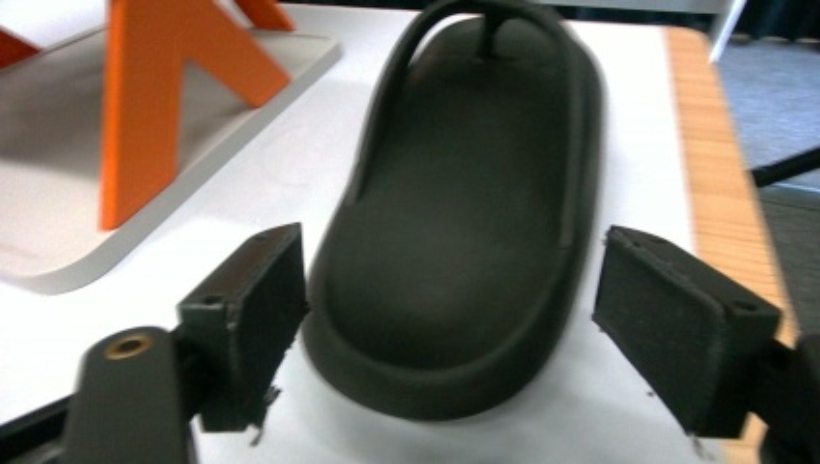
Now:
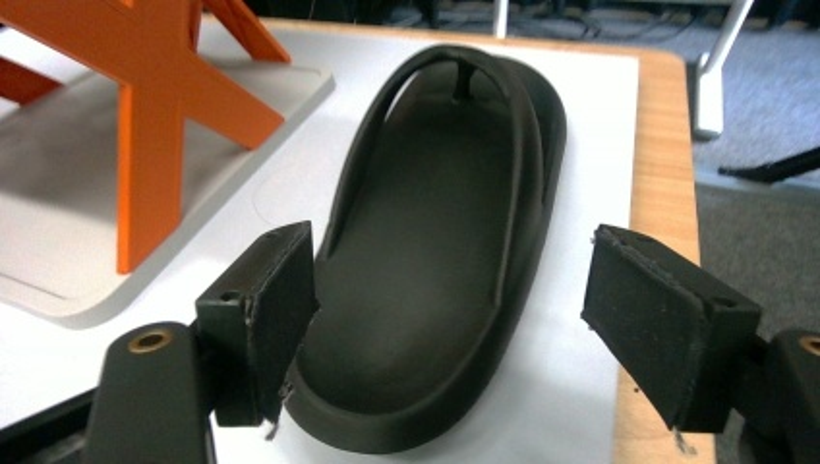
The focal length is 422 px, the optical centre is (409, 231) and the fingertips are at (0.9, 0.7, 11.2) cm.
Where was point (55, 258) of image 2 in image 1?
[26, 216]
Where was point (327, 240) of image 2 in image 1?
[354, 184]
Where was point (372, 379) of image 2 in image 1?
[416, 331]
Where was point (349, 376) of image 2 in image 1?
[386, 327]
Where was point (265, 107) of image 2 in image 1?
[272, 62]
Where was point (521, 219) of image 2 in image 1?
[582, 159]
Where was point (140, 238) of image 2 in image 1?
[128, 193]
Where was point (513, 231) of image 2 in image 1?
[577, 167]
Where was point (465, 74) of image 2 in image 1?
[490, 32]
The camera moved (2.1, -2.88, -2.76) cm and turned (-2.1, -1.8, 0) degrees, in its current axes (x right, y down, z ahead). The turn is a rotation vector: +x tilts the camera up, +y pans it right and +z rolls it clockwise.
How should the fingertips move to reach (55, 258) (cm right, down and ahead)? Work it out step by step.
Same point in image 1: (26, 216)
Lens distortion: small
Without the rotation = (26, 216) rotated by (2.1, 1.8, 0) degrees = (49, 201)
Disparity in y = 201 - 258 = -57 px
Pixels from centre = 201 - 231 = -30 px
Depth = (focal length × move down - pixels from centre × move ahead) / disparity = (422 × (-2.88) - (-30) × (-2.76)) / (-57) = (-1215.36 - 82.8) / (-57) = -1298.16 / (-57) = 22.8 cm
Right of the camera ≈ -19.4 cm
Down from the camera ≈ 1.5 cm
From the fingertips = (right, down, depth) - fingertips = (-19.4, 1.5, 22.8) - (0.9, 0.7, 11.2) = (-20.3, 0.8, 11.6) cm
Would closing now pinch that exact spot? no
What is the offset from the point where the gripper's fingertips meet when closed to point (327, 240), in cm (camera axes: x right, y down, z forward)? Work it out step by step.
Same point in image 1: (354, 184)
Lens distortion: small
Without the rotation = (354, 184) rotated by (2.1, 1.8, 0) degrees = (367, 168)
Disparity in y = 168 - 240 = -72 px
Pixels from centre = 168 - 231 = -63 px
Depth = (focal length × move down - pixels from centre × move ahead) / disparity = (422 × (-2.88) - (-63) × (-2.76)) / (-72) = (-1215.36 - 173.88) / (-72) = -1389.24 / (-72) = 19.3 cm
Right of the camera = (x - centre x) × depth / focal length = (327 - 409) × 19.3 / 422 = -3.8 cm
Down from the camera = (y - centre y) × depth / focal length = (240 - 231) × 19.3 / 422 = 0.4 cm
From the fingertips = (right, down, depth) - fingertips = (-3.8, 0.4, 19.3) - (0.9, 0.7, 11.2) = (-4.7, -0.3, 8.1) cm
Would closing now pinch that exact spot? no
